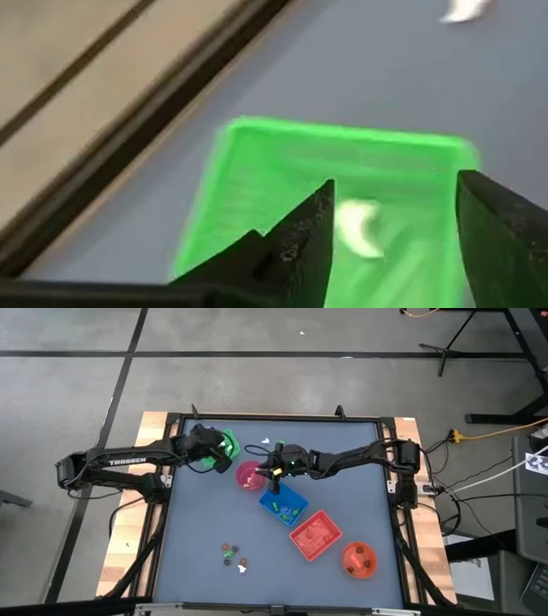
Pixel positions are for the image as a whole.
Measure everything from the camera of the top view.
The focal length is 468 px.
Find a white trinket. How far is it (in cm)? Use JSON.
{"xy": [360, 226], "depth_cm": 22.6}
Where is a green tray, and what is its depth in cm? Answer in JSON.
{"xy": [295, 173], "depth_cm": 24.2}
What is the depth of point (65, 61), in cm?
166.4
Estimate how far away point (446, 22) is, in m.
0.289
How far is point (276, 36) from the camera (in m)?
0.316
